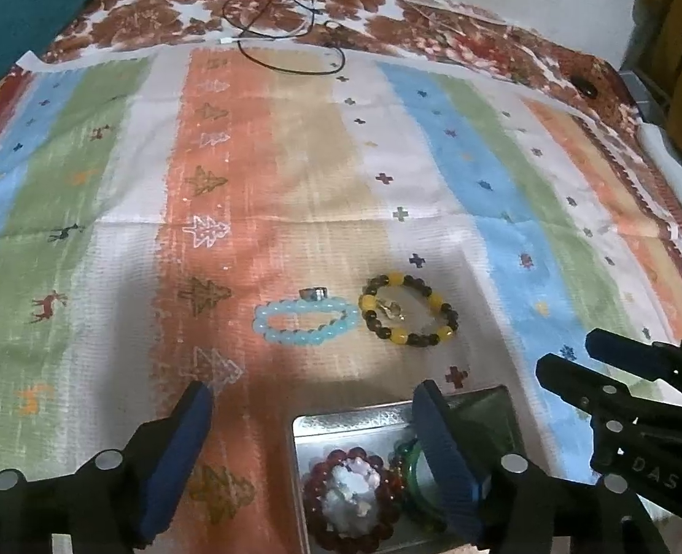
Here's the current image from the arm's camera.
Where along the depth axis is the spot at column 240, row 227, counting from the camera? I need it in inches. Roughly 12.9 in.
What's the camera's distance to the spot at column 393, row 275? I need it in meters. About 0.335 m from the camera.
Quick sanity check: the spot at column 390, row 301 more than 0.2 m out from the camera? Yes
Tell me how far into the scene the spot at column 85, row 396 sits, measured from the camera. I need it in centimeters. It's about 20.8 cm away.
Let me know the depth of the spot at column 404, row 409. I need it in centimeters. 21.0 cm, roughly.
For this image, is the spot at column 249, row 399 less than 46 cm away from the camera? Yes
